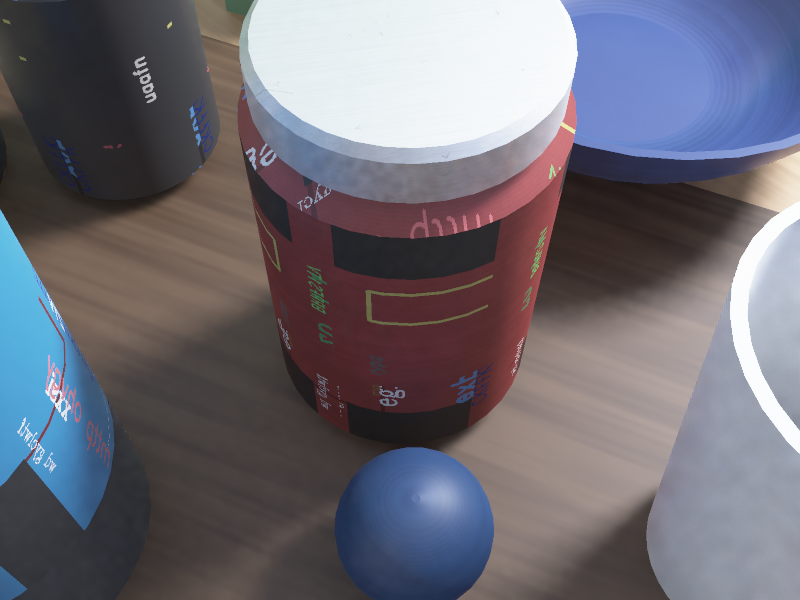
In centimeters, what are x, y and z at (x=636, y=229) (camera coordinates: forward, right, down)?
(30.5, 8.0, -2.4)

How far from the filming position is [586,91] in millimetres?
335

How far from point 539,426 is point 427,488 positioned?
0.207ft

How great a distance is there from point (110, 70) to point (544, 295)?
0.484 feet

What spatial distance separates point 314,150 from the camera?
0.166 metres

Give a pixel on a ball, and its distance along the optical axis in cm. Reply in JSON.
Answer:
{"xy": [414, 527], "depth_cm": 20.7}

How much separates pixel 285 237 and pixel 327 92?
0.037 metres

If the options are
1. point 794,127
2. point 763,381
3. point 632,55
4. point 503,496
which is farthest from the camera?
point 632,55

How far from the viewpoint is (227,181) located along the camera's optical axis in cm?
31.5

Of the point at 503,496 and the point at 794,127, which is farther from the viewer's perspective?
the point at 794,127

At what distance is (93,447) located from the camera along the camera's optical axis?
0.658 ft

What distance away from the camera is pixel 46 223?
304 millimetres

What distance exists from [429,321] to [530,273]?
0.028m

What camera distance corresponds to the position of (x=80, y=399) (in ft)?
0.632

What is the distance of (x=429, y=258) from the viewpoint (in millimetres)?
181

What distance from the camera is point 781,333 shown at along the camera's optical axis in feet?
0.671

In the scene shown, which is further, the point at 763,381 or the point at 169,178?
the point at 169,178

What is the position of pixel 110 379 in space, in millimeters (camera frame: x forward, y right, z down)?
(272, -87, 24)
